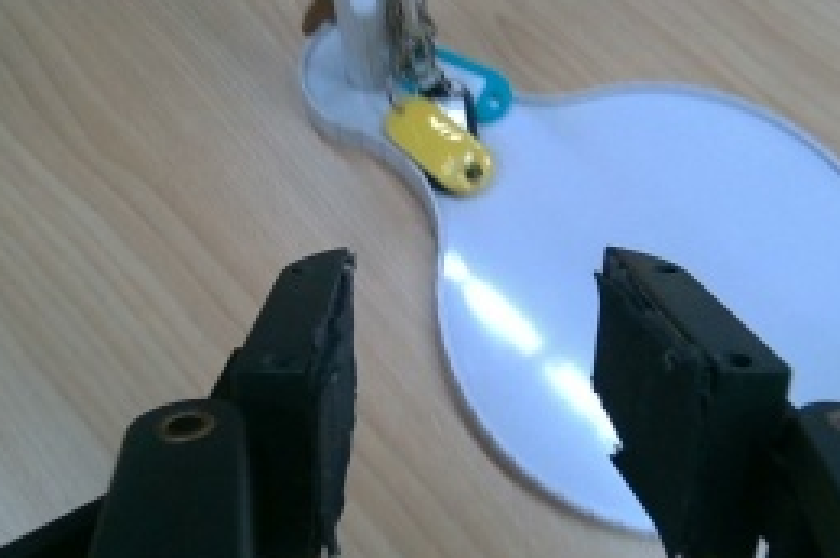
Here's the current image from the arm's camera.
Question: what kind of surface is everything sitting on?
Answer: It's a light wood-grain surface, like a tabletop.

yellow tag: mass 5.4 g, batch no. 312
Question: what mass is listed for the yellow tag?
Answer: 5.4 g

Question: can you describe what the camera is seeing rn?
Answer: Two black gripper jaws are open in front of a smooth white board with a rounded outline, with a bunch of keys and colored tags at its narrow end.

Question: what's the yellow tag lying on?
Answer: the white board

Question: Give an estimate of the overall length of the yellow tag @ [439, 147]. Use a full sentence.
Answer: A ruler laid along the yellow tag @ [439, 147] would read about 48 millimetres.

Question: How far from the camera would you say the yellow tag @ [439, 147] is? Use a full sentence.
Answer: The camera depth at the yellow tag @ [439, 147] is 266 millimetres.

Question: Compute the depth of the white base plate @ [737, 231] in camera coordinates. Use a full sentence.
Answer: The white base plate @ [737, 231] has a depth from the camera of 261 millimetres.

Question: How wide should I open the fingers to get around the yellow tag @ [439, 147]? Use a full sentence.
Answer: The yellow tag @ [439, 147] has a width of 22 millimetres.

